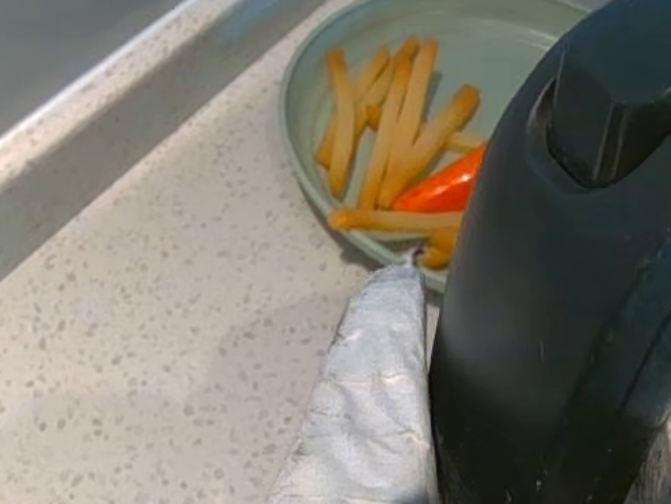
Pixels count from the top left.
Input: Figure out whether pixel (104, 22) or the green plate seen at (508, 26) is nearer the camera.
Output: pixel (104, 22)
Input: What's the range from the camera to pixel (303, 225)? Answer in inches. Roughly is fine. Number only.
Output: 16
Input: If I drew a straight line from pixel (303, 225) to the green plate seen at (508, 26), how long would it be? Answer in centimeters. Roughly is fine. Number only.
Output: 16
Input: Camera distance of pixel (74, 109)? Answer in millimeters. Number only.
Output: 371
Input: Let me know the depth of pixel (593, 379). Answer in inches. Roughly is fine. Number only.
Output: 3
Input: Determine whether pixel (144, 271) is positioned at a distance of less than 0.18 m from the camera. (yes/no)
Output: no
